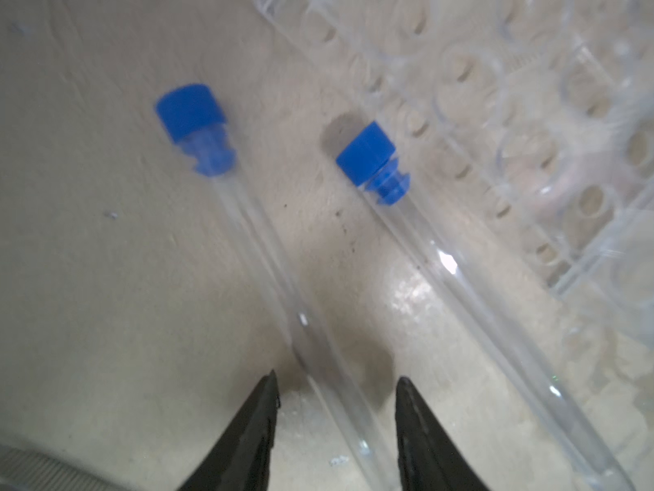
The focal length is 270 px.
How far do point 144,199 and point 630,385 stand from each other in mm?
187

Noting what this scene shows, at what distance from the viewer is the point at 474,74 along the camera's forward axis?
0.081 m

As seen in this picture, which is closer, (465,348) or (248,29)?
(248,29)

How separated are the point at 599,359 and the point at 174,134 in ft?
0.542

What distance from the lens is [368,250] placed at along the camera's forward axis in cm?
9.3

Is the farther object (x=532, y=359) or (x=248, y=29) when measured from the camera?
(x=532, y=359)

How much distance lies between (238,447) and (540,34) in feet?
0.443

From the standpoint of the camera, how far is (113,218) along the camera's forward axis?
0.091 metres

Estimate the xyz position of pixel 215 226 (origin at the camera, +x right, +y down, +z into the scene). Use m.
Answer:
(-0.036, -0.006, 0.091)

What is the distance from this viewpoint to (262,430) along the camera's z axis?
7.9cm

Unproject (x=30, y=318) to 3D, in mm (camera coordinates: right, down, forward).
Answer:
(-100, 23, 97)

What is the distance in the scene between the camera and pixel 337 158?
0.268 feet

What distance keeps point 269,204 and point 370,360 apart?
0.063m

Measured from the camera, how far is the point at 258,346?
0.326 feet

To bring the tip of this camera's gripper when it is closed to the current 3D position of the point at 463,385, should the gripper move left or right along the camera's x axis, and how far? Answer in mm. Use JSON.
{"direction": "right", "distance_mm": 49}

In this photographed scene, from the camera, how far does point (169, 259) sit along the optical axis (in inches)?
3.67

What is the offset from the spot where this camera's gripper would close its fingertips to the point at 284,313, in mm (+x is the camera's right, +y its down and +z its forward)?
(-17, -26, 2)

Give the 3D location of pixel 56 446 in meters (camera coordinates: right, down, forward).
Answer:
(-0.099, 0.069, 0.107)

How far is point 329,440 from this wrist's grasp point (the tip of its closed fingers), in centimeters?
2.4

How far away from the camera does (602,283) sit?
9.5 centimetres

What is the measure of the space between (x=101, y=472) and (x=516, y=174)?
7.09 inches

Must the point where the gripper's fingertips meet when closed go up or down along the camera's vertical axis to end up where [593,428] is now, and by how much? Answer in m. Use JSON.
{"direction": "down", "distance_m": 0.019}

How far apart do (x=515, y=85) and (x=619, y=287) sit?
0.078 meters

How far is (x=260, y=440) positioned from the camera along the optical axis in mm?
78
